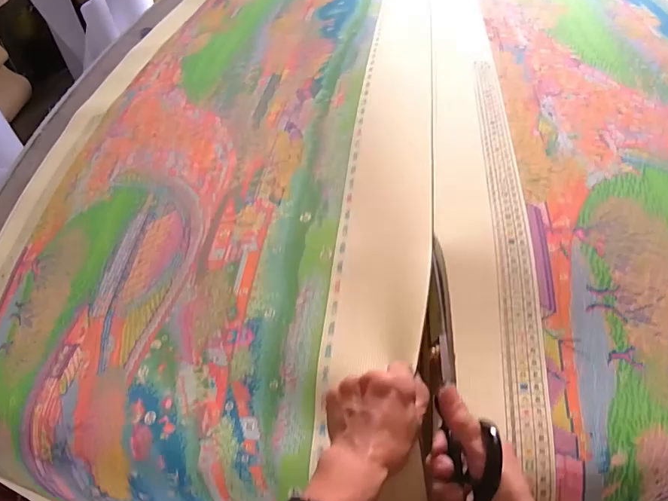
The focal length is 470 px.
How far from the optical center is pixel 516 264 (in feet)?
1.386

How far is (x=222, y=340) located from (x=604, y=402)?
36.2 centimetres

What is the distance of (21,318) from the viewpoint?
1.783 ft

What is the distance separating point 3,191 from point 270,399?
766mm

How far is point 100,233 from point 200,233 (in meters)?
0.183

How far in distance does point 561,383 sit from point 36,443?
55.0 centimetres

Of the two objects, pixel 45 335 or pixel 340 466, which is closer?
pixel 340 466

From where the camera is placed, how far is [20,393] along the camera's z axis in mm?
455

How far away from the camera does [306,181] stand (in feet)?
1.840

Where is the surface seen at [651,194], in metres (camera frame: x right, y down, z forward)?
(0.376, -0.079, 0.465)

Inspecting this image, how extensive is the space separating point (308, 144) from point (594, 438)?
48.5cm

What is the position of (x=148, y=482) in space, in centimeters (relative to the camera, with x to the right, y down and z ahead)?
(-18.3, 20.6, 37.2)

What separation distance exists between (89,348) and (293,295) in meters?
0.259

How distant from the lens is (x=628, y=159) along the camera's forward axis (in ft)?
1.660

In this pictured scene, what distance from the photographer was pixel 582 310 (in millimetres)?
385

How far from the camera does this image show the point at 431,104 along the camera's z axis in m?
0.605

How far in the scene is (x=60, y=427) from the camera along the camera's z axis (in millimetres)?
415

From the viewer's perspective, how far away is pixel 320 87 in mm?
687

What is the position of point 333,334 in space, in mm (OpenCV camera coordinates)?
(-1, 75, 417)
